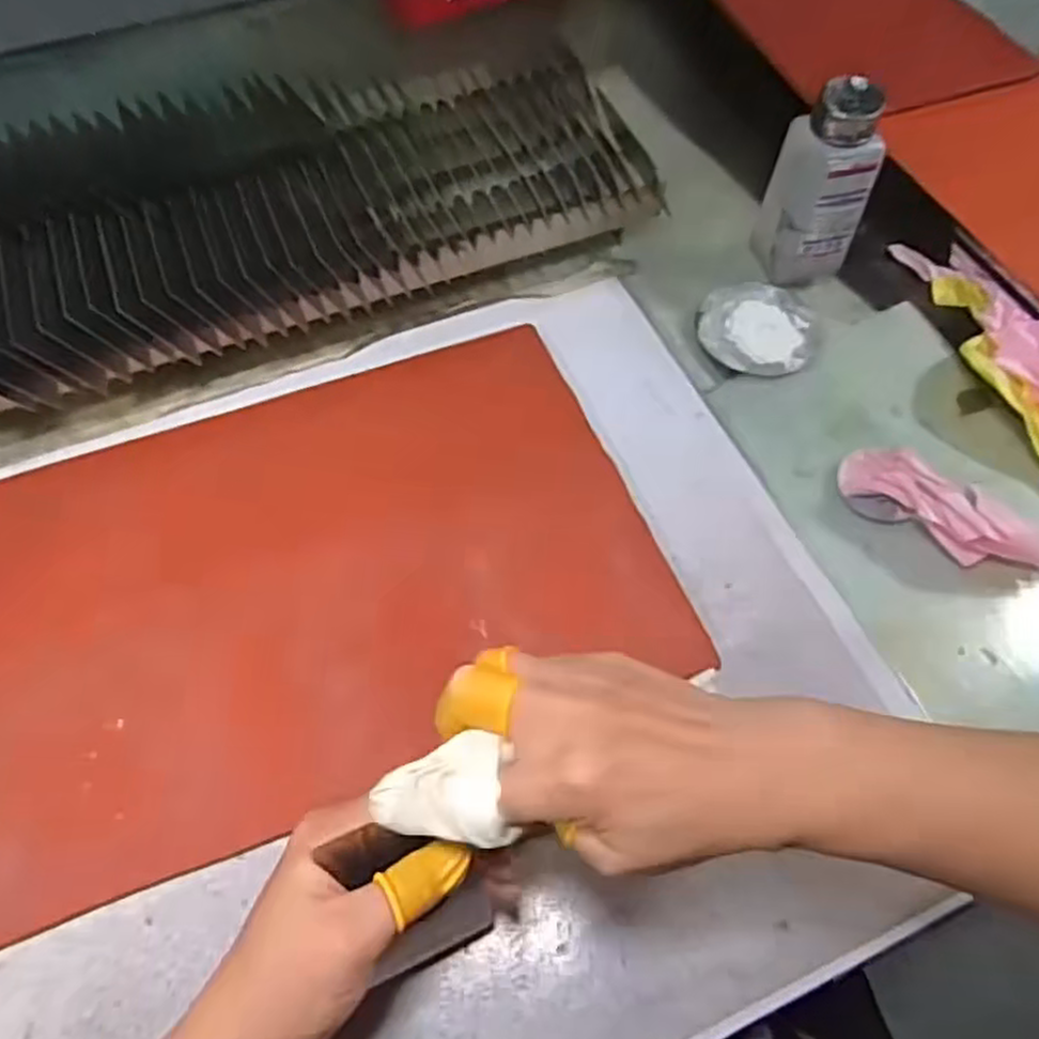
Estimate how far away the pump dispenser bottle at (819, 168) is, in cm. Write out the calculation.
Edges: (861, 76), (782, 287)
Physical span: about 15.1 cm
Span in the image = sqrt((861 - 782)^2 + (287 - 76)^2) = 225 px
Focal length: about 790 px
Depth = focal length * physical span / span in the image = 790 * 15.1 / 225 = 53.0 cm
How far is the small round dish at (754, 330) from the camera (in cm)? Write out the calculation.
Edges: (696, 331), (813, 331)
Physical span: about 8.2 cm
Span in the image = 813 - 696 = 117 px
Depth = focal length * physical span / span in the image = 790 * 8.2 / 117 = 55.4 cm
